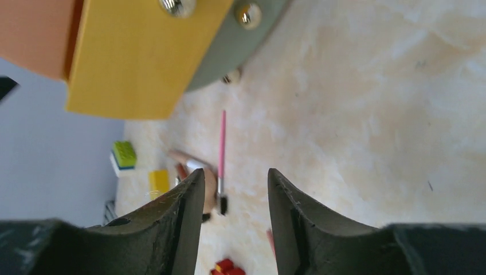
Which side of the fingers is the chrome ball at <249, 14> on, and how far over?
right 0.9 centimetres

How far are you from the yellow block at <157, 176>? Measure from the fingertips.
approximately 30.6 centimetres

How much reach is still needed along the approach axis to get level with the brush at <222, 196>?
approximately 7.0 centimetres

How far left/right must the TCP travel to sit in line with the brush at <222, 196>?
left 2.3 centimetres

